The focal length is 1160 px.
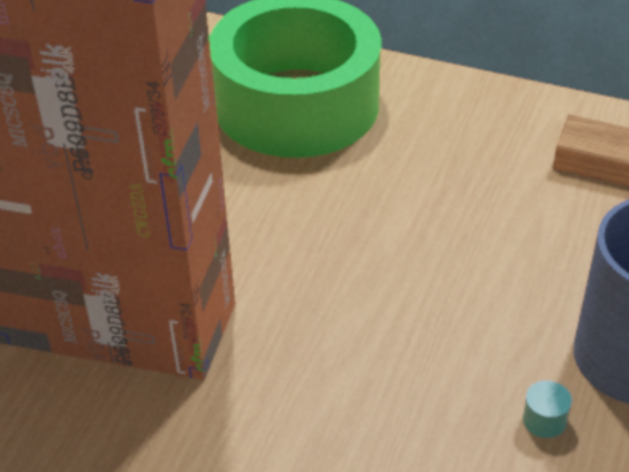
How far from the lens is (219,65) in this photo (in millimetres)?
697

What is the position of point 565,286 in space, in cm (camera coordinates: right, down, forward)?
(13.7, 2.8, 62.8)

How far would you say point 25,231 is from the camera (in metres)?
0.539

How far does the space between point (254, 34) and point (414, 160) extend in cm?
13.4

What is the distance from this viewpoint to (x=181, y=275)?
0.533 metres

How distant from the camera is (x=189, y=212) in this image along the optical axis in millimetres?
517

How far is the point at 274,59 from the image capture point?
2.511 feet

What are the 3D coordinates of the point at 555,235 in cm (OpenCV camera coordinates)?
(13.8, -0.1, 65.7)

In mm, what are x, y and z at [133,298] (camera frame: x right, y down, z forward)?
(-86, 30, 553)

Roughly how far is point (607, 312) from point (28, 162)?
0.272 meters

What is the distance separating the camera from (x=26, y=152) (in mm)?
503

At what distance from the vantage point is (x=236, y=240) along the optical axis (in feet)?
2.161

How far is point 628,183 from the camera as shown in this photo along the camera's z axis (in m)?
0.684

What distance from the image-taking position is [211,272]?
565mm
